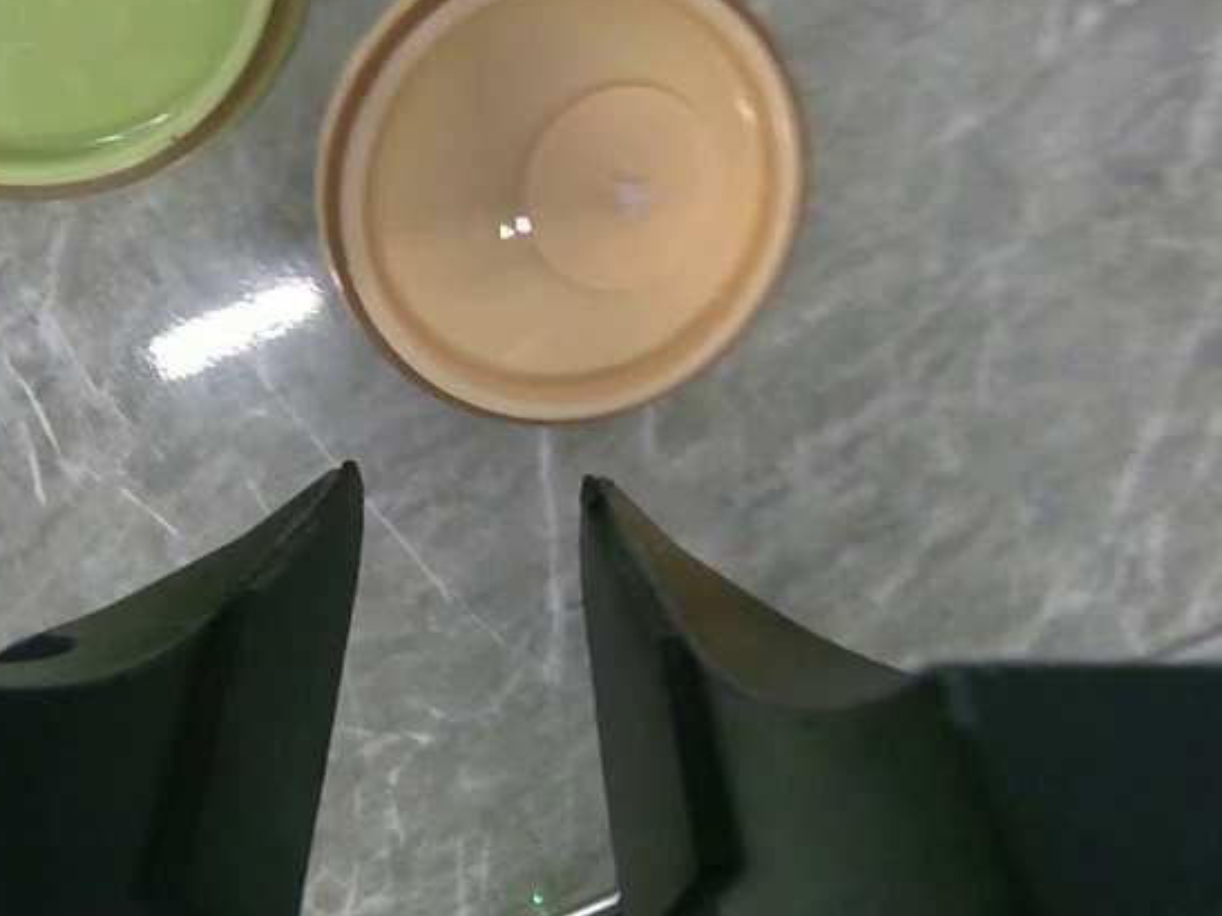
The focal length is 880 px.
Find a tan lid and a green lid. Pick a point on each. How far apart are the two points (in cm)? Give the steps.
Tan lid: pixel (559, 175), depth ≈ 19.7 cm
Green lid: pixel (39, 1), depth ≈ 16.5 cm
Offset in the image plane ≈ 10.4 cm
Depth offset = 19.7 - 16.5 = 3.2 cm
Distance = √(offset in the image plane² + depth offset²) = √(10.4² + 3.2²) = 10.9 cm
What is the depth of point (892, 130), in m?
0.218
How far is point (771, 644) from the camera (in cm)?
7.8
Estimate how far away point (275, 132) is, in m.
0.192
